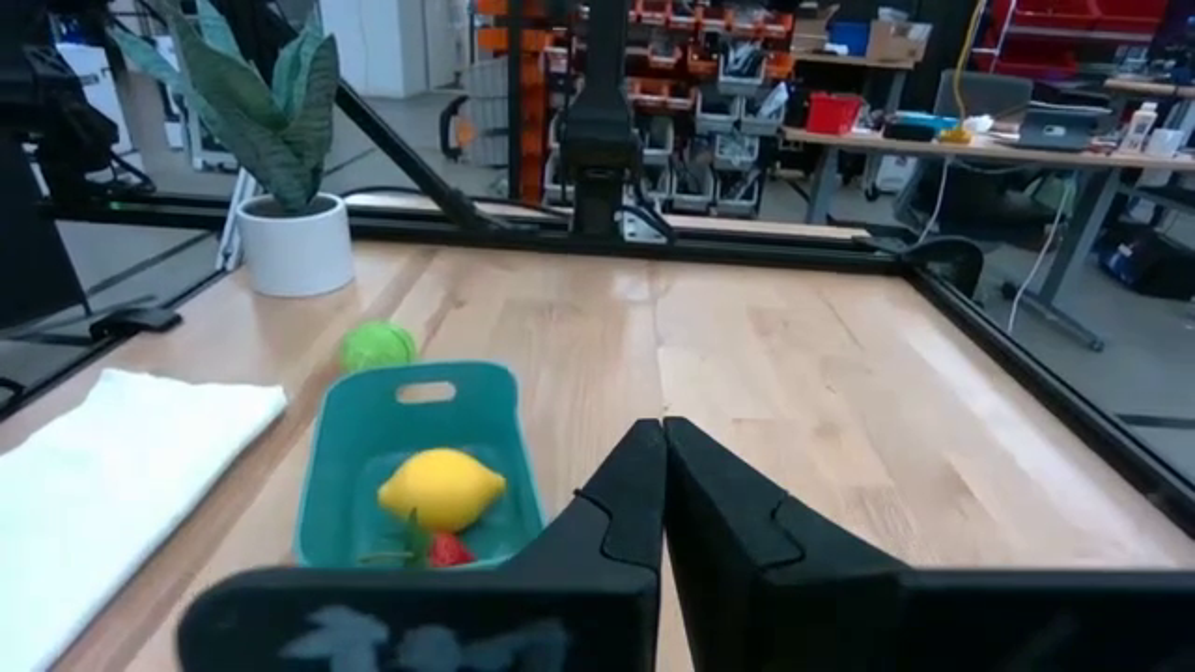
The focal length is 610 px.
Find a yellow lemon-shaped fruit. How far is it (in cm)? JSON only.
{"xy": [441, 486], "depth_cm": 30.3}
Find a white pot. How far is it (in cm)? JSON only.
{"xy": [295, 245], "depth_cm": 54.6}
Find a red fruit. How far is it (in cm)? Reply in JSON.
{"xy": [450, 553], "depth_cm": 28.3}
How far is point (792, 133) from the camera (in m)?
2.204
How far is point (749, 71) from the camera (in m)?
2.110
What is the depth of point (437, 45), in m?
5.167
